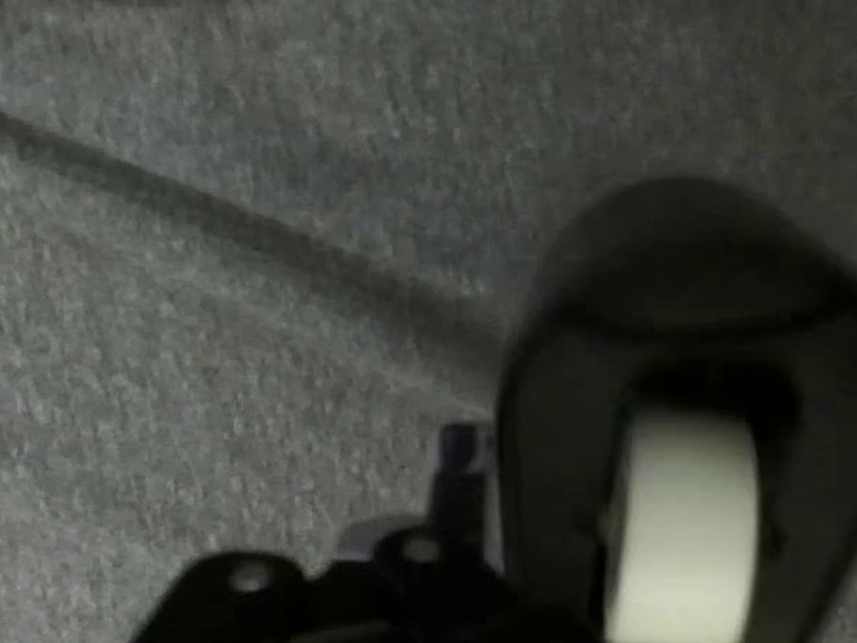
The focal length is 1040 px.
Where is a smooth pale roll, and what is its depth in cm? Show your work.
Position in the image: (684, 491)
Endpoints: (608, 533), (757, 538)
Span in pixels = sqrt((757 - 608)**2 + (538 - 533)**2) = 149 px
Actual span ~ 2.2 cm
Depth = focal length * actual span / span in pixels = 1040 * 2.2 / 149 = 15.4 cm
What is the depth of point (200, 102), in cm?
22.2
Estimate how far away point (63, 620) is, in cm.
27.2
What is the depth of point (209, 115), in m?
0.223
